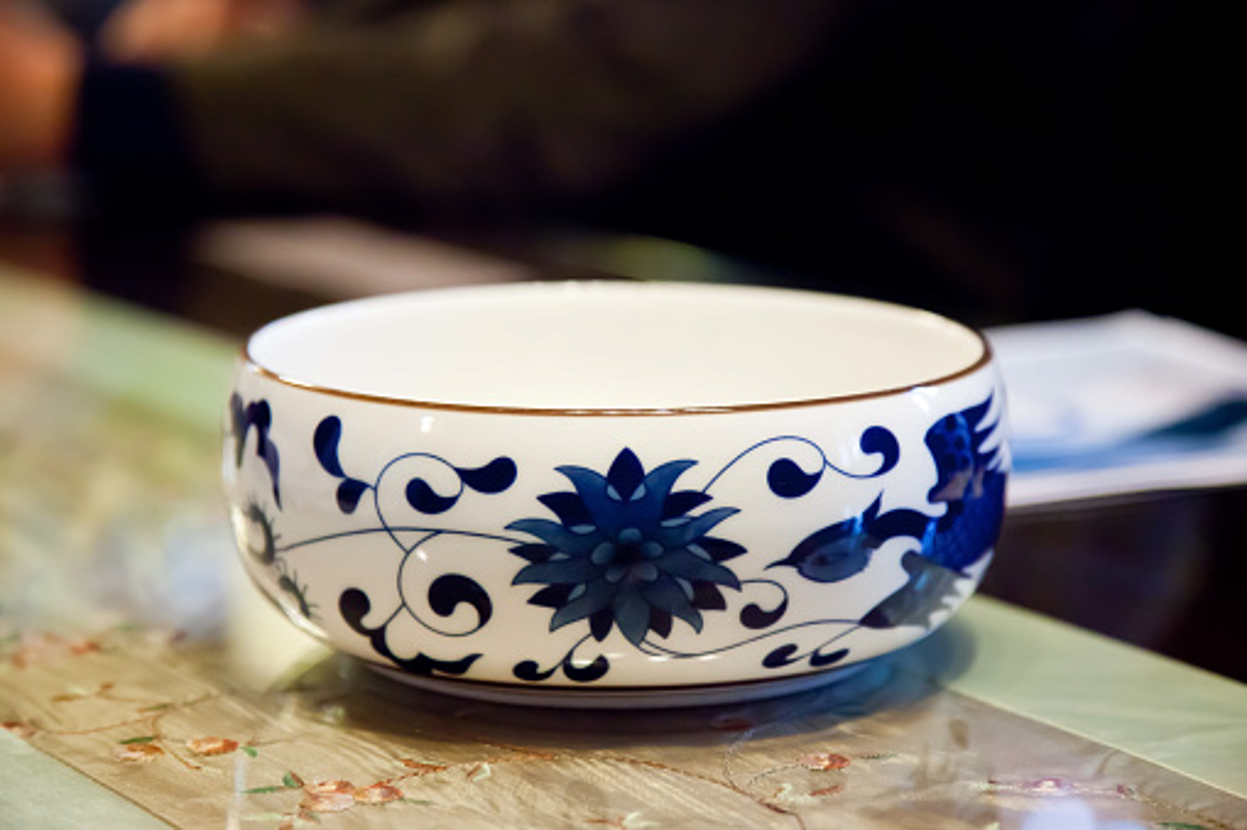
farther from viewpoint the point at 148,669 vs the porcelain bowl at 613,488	the point at 148,669
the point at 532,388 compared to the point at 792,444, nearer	the point at 792,444
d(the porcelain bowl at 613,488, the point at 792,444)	3.0 cm
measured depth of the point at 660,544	37.5 cm
